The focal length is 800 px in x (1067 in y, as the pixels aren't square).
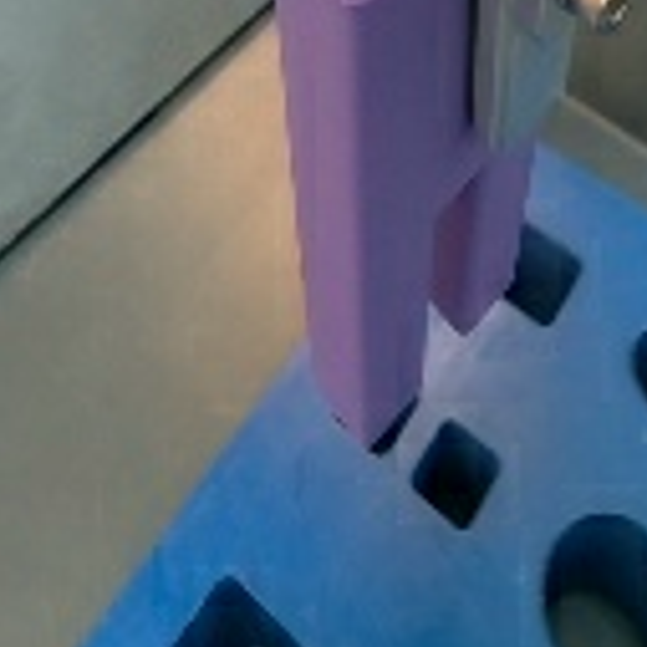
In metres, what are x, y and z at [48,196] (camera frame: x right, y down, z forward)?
(-0.129, -0.046, 0.392)

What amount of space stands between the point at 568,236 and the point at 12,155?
0.26 m

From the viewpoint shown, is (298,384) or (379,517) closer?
(379,517)

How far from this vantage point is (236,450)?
273mm

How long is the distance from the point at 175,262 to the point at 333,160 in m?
0.25

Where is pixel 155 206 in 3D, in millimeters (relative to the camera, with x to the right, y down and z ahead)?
(-80, -43, 391)

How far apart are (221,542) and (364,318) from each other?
0.390 feet

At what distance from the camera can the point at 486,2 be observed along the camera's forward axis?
0.12 meters

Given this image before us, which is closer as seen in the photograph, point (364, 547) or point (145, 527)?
point (364, 547)

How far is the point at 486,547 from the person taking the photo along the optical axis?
0.25 meters

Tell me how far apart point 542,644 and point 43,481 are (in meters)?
0.20

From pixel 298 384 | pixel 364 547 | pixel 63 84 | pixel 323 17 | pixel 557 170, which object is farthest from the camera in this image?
pixel 63 84

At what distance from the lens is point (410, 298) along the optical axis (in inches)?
6.58

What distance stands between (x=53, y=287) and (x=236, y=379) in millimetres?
96

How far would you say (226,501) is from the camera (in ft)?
0.87

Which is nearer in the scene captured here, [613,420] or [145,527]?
[613,420]

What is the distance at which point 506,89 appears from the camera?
133 millimetres

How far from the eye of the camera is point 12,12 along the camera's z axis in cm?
38.8

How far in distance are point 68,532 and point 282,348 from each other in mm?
97

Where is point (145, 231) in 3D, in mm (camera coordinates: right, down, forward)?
(-83, -33, 385)

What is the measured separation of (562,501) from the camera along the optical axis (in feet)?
0.82

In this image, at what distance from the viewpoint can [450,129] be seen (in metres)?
0.14

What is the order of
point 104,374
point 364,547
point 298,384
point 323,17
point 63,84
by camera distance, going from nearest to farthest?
point 323,17 → point 364,547 → point 298,384 → point 104,374 → point 63,84
